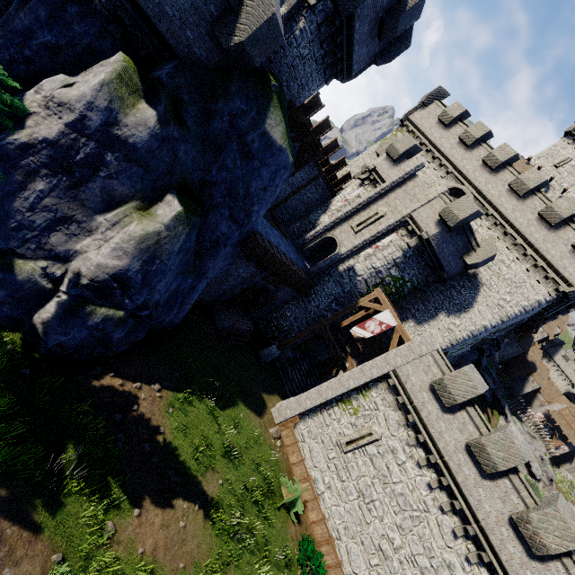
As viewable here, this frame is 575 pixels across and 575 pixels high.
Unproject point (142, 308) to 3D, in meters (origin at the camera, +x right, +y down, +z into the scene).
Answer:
(-5.39, 0.78, 10.67)

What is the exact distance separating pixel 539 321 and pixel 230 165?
28940mm

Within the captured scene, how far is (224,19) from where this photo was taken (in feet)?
28.3

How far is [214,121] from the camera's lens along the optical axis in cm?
996

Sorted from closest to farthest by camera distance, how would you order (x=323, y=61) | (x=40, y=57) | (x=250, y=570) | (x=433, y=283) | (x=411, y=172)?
(x=40, y=57) → (x=250, y=570) → (x=323, y=61) → (x=411, y=172) → (x=433, y=283)

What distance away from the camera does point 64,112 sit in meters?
7.72

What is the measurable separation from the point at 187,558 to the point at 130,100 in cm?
1476

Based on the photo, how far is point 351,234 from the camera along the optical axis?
2231cm

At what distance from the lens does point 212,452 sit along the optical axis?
12766 mm

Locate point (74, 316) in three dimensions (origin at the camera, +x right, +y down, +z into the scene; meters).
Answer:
(-6.85, 0.94, 9.23)

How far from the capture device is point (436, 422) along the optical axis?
48.1 feet

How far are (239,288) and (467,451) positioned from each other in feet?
48.2

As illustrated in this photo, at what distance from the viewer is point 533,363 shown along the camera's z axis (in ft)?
155

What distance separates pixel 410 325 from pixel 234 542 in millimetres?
17583

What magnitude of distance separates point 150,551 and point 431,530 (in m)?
12.9

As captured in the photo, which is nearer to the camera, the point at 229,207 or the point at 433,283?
the point at 229,207

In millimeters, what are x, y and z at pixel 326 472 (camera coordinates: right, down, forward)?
(2271, 10727, 16703)

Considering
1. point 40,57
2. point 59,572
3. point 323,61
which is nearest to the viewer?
point 59,572

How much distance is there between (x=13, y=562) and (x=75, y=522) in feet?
5.00

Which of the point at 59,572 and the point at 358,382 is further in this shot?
the point at 358,382

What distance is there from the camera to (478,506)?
1311 cm

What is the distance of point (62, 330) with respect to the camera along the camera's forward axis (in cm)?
917

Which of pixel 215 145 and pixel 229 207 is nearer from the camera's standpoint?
pixel 215 145
